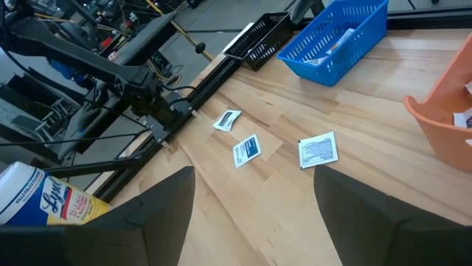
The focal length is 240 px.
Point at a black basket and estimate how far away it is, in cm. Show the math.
Location: (269, 33)
Edges: (242, 60), (288, 15)
Apparent size = √((288 − 242)² + (60 − 15)²) = 64 px
True size ≈ 14.2 cm
Distance = focal length × true size / apparent size = 240 × 14.2 / 64 = 53.2 cm
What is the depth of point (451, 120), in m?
0.24
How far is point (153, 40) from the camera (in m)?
0.99
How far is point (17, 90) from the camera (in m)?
4.14
